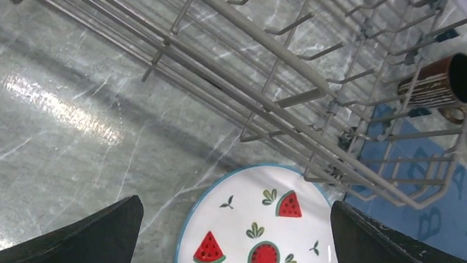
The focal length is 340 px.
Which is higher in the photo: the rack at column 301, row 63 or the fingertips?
The rack at column 301, row 63
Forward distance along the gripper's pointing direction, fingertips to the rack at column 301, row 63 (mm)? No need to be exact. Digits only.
62
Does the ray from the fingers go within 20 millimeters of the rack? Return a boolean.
False
